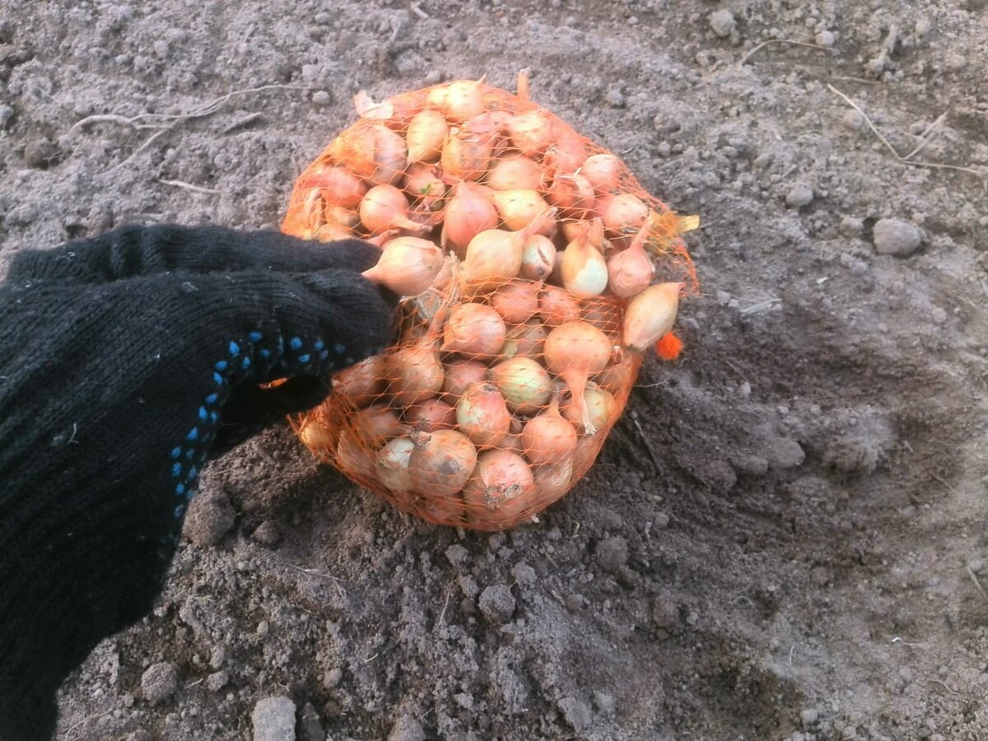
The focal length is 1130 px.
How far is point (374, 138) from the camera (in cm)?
45.2
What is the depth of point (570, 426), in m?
0.420
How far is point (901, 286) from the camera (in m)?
0.533
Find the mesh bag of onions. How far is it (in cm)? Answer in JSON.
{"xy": [488, 301], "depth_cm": 42.7}
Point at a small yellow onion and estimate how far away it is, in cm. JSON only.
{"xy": [577, 360], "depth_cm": 42.1}
